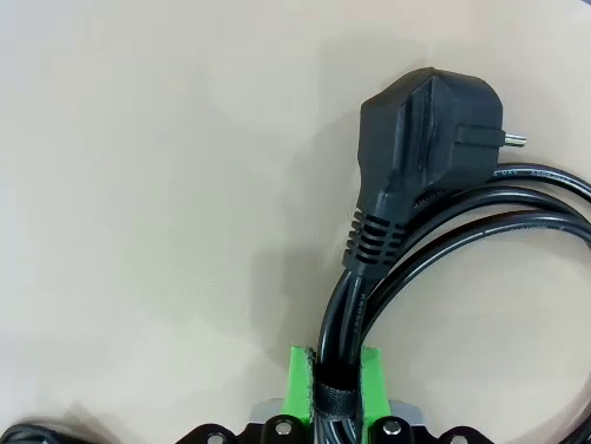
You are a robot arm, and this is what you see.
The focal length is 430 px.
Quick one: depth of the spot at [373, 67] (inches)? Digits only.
5.6
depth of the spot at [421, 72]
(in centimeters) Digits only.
11.8
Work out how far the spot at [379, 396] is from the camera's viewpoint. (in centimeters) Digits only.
11.0
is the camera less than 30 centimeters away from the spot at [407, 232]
yes
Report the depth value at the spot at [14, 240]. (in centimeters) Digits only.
16.3
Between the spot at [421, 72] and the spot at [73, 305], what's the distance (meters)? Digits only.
0.162
